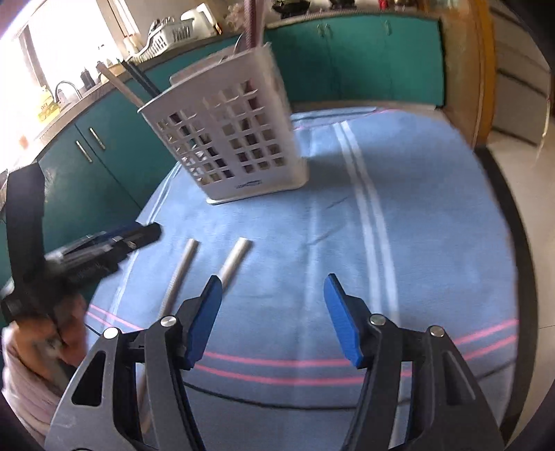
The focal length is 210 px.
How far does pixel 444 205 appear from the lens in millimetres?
163

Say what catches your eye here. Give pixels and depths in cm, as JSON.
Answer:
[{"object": "blue striped cloth", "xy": [382, 208], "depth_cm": 18.8}, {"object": "white slotted utensil caddy", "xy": [225, 139], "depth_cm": 19.9}]

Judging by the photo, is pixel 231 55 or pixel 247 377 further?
pixel 231 55

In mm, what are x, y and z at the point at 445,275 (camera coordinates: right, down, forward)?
(137, 40, 128)

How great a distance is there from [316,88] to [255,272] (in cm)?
172.6

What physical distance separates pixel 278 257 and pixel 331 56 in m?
1.647

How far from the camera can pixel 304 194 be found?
0.235 m

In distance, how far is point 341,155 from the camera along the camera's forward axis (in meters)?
0.254

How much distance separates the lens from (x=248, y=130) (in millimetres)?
189

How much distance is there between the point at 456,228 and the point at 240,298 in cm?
21.2

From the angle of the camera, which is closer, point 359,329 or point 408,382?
point 359,329

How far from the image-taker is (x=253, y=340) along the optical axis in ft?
0.503

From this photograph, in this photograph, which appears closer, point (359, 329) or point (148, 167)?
point (359, 329)

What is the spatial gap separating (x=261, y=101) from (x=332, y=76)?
1599mm

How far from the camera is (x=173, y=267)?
23.1 cm

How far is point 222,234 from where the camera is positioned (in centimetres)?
23.9

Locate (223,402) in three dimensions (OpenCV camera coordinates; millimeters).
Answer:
(-40, 140, 122)

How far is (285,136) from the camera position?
0.196 meters
